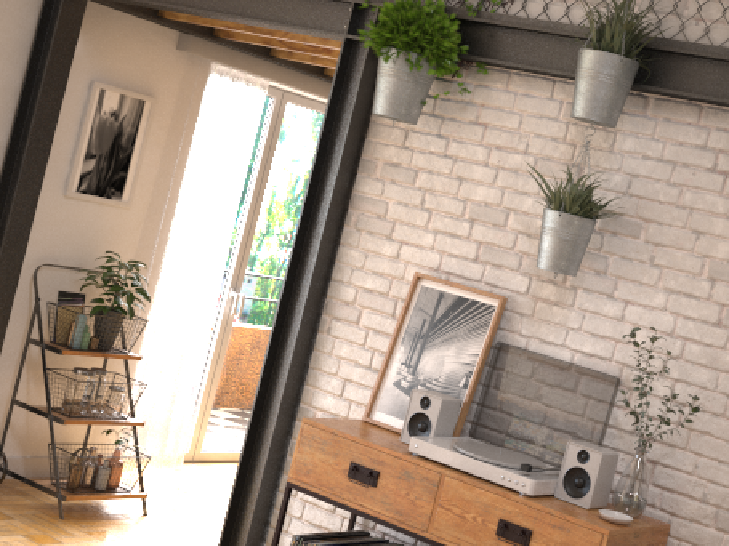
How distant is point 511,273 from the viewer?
5105 millimetres

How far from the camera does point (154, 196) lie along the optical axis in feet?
24.7

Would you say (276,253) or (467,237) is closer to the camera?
(467,237)

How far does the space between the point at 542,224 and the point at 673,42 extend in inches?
30.4

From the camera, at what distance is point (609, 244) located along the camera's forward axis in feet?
16.0

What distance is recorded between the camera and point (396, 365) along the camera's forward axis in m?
5.26

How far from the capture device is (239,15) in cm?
602

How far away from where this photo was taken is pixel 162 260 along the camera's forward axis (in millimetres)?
7619

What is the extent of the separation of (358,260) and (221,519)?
2.32 m

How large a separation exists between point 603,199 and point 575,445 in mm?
900

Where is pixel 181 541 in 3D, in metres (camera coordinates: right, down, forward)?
(-0.84, 1.25, 6.76)

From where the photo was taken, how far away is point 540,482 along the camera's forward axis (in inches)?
177

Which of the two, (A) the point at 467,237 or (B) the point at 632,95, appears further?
(A) the point at 467,237

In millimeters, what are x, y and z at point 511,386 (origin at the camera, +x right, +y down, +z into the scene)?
(524, 405, 5027)

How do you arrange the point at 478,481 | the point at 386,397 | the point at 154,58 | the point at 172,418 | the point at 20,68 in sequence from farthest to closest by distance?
1. the point at 172,418
2. the point at 154,58
3. the point at 20,68
4. the point at 386,397
5. the point at 478,481

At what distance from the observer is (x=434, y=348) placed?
5181mm

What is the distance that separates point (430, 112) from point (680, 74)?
3.50 ft

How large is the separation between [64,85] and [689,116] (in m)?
3.21

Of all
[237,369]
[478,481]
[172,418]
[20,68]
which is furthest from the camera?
[237,369]

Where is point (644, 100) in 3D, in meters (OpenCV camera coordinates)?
(0.97, -0.60, 4.84)

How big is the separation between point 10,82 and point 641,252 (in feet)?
10.9

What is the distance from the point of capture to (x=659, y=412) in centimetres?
468

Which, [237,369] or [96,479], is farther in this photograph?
[237,369]
